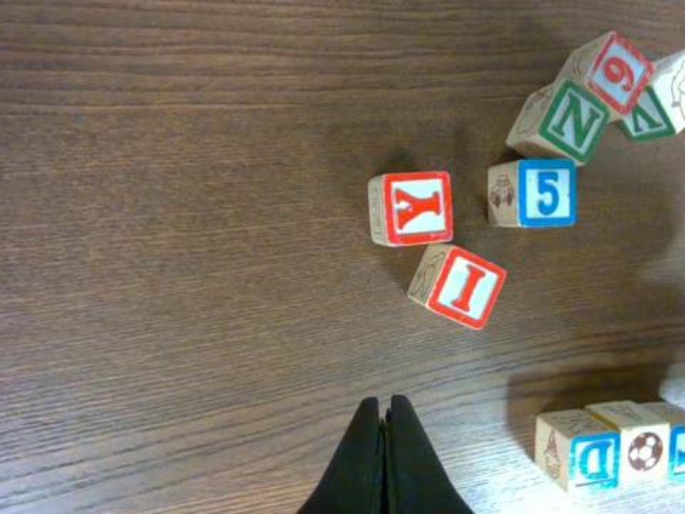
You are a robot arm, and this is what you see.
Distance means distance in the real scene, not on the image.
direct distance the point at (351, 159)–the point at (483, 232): 77mm
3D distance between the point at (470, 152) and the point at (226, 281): 135mm
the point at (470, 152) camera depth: 231mm
